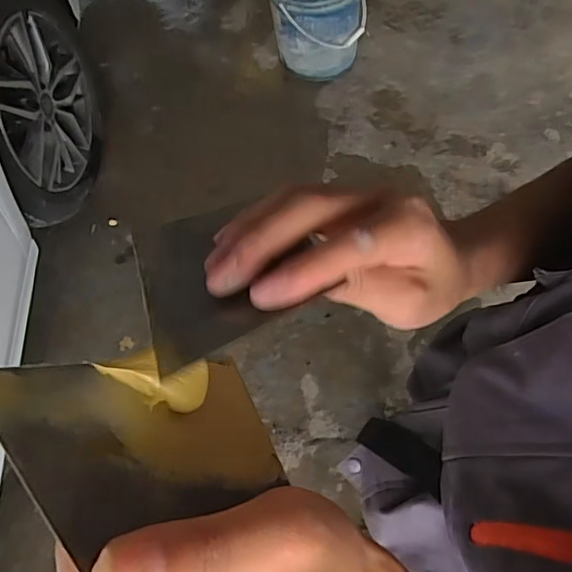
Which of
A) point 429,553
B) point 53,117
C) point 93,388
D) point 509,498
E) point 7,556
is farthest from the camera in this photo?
point 53,117

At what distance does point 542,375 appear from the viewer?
26.6 cm

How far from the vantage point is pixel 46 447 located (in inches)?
5.67

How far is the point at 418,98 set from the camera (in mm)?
1679

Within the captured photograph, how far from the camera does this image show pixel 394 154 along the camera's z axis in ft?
5.371

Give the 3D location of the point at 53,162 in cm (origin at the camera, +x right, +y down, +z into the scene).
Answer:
(-61.8, -33.4, 146.0)

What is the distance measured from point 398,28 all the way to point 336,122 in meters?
0.398

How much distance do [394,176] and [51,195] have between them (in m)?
0.963

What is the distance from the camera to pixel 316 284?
0.652 ft

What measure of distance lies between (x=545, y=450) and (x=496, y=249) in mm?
113

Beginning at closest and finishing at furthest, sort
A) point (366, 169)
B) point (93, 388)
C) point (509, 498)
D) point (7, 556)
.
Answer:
1. point (93, 388)
2. point (509, 498)
3. point (7, 556)
4. point (366, 169)

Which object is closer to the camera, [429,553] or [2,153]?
[429,553]

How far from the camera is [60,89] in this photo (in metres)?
1.505

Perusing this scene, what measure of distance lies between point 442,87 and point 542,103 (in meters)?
0.312

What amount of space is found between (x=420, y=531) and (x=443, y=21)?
5.627ft

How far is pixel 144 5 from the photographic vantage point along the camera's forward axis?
1.906 m

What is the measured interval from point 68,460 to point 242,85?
5.929ft

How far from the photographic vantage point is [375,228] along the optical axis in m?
0.214

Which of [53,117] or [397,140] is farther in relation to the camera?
[397,140]

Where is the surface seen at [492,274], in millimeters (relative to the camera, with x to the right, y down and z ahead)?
(120, -7, 305)

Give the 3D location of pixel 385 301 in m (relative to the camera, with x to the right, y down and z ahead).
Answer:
(0.045, 0.006, 0.238)

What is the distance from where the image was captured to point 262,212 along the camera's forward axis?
8.86 inches

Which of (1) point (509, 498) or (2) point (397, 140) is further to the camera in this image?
(2) point (397, 140)
